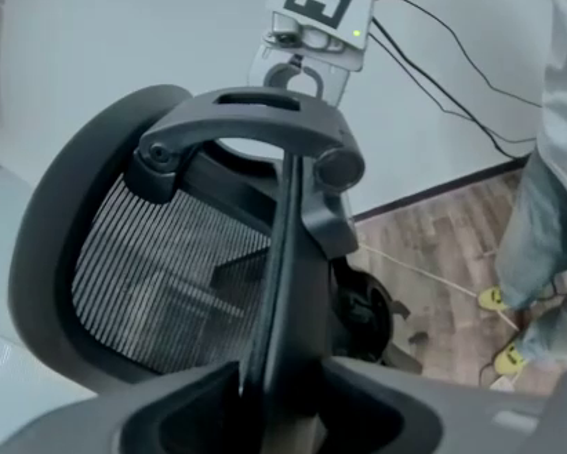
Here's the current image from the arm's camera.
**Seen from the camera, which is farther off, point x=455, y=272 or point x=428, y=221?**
That would be point x=428, y=221.

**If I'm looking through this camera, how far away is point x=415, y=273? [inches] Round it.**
43 in, roughly.

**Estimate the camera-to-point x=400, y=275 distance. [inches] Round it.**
45 in.

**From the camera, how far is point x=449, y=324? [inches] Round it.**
Roughly 33 in.

